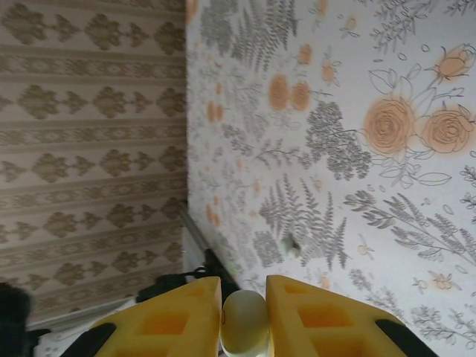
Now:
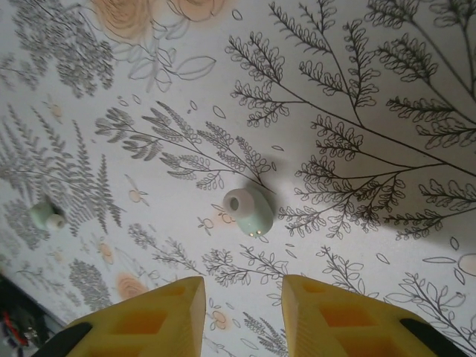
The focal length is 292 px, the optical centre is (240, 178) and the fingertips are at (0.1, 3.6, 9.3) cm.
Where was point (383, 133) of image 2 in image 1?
out of view
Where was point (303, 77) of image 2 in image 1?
out of view
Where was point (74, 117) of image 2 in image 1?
[330, 190]
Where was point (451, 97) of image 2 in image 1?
out of view
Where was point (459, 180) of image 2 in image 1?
out of view
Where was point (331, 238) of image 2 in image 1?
out of view
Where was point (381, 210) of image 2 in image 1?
out of view
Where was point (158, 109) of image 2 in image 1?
[397, 198]
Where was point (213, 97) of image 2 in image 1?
[444, 199]
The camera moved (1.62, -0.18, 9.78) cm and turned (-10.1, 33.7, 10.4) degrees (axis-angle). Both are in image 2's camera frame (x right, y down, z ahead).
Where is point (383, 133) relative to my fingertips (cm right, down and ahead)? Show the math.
Match in image 1: out of view, so can't triangulate
Depth by eye ≈ 9.5 cm
Right of the camera = (x − centre x) × depth / focal length = (383 − 240) × 9.5 / 292 = 4.7 cm
Down from the camera = (y − centre y) × depth / focal length = (133 − 178) × 9.5 / 292 = -1.5 cm
Offset = (right, down, depth) − fingertips = (4.7, -1.5, 9.5) − (0.1, 3.6, 9.3) = (4.6, -5.1, 0.2) cm
If I closed now, would that point be between the fingertips? no
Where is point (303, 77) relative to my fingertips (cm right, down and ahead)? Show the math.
Match in image 1: out of view, so can't triangulate
Depth by eye ≈ 10.1 cm
Right of the camera = (x − centre x) × depth / focal length = (303 − 240) × 10.1 / 292 = 2.2 cm
Down from the camera = (y − centre y) × depth / focal length = (77 − 178) × 10.1 / 292 = -3.5 cm
Offset = (right, down, depth) − fingertips = (2.2, -3.5, 10.1) − (0.1, 3.6, 9.3) = (2.1, -7.1, 0.8) cm
If I closed now, would that point be between the fingertips? no
